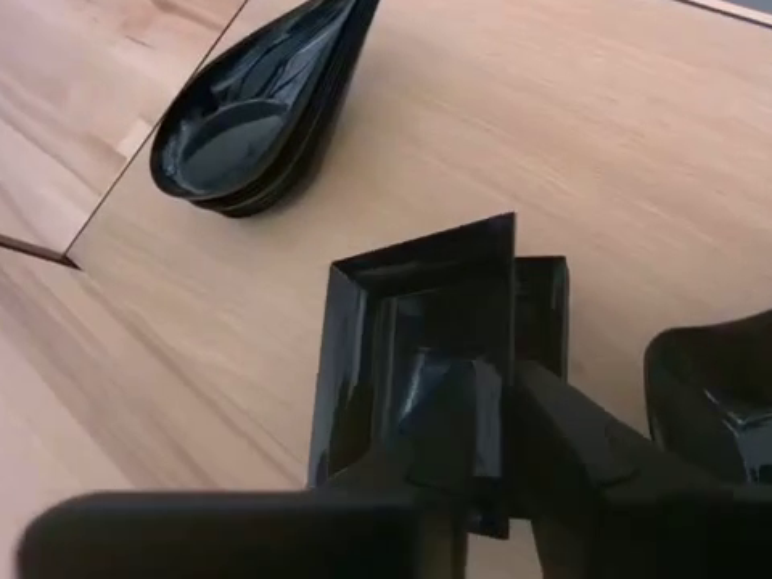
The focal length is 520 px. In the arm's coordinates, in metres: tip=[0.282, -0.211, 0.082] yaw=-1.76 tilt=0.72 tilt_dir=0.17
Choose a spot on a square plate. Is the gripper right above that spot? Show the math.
Square plate: pixel (420, 344)
Where the gripper would land: (531, 404)
Offset right in the image: about -0.022 m
Offset up in the image: about 0.012 m
Image right, in the arm's axes = (cos(yaw), sin(yaw)) = (cos(-1.76), sin(-1.76)) = (-0.188, -0.982)
Image up, in the arm's axes = (-sin(yaw), cos(yaw)) = (0.982, -0.188)
Move = offset right * image right + offset up * image up = -0.022 * (-0.188, -0.982) + 0.012 * (0.982, -0.188) = (0.016, 0.019) m
New position = tip + move = (0.282, -0.211) + (0.016, 0.019) = (0.298, -0.192) m
Length of the move = sqrt(0.016^2 + 0.019^2) = 0.025 m
Lined up (within 0.02 m)? 0.025 >= 0.02, so no
